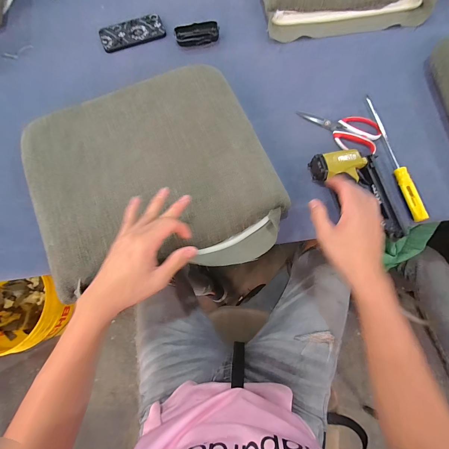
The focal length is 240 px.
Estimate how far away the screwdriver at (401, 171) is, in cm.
52.1
